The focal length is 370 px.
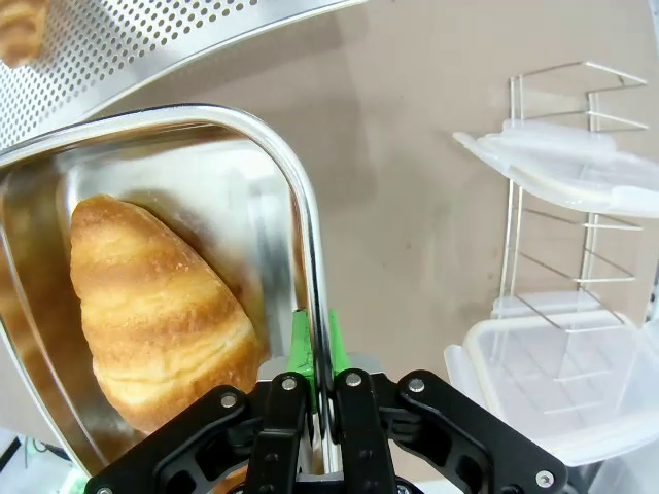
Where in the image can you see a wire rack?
(546, 268)

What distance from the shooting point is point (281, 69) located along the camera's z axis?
284 mm

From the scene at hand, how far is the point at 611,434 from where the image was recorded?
20.9cm

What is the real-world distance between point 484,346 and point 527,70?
0.847 feet

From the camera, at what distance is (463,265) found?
311mm

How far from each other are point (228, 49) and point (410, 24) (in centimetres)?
15.8

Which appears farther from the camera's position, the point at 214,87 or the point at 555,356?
the point at 555,356

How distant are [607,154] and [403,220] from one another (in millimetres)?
218

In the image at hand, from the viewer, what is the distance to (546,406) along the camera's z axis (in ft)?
1.109

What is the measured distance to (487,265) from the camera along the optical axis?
12.23 inches

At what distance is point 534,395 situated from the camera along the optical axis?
0.336 metres

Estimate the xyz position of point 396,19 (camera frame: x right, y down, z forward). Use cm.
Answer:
(5.4, -19.9, 27.2)

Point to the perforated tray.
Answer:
(114, 42)

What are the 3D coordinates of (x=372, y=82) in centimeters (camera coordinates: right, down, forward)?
(3.2, -14.0, 28.4)

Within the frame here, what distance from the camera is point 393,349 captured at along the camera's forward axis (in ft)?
1.077

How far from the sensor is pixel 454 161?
294 millimetres

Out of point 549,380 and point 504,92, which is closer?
point 504,92

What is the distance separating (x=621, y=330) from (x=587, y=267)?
102 mm
